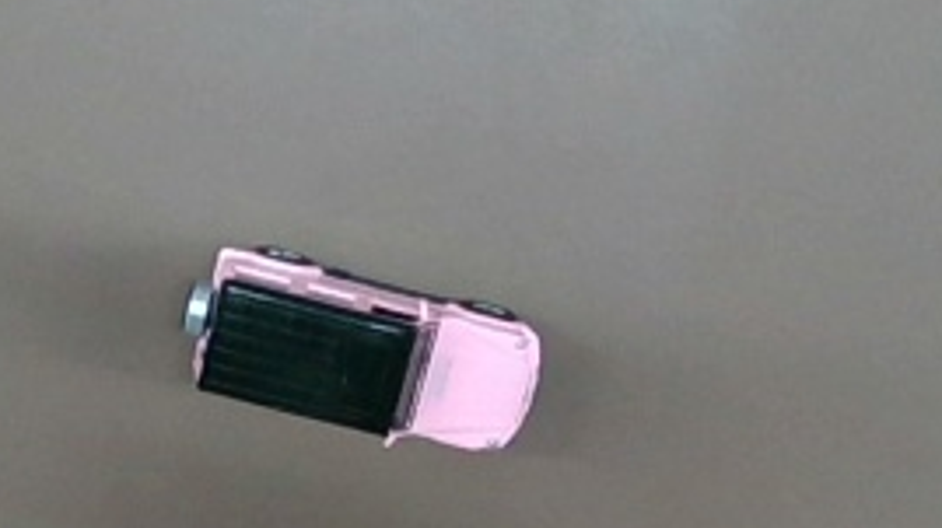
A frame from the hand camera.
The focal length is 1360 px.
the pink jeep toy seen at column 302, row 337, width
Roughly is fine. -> About 5 cm
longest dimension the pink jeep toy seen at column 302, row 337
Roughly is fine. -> About 13 cm
